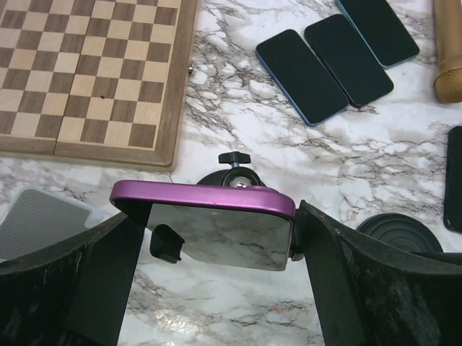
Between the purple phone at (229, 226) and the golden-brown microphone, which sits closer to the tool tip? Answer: The purple phone is nearest.
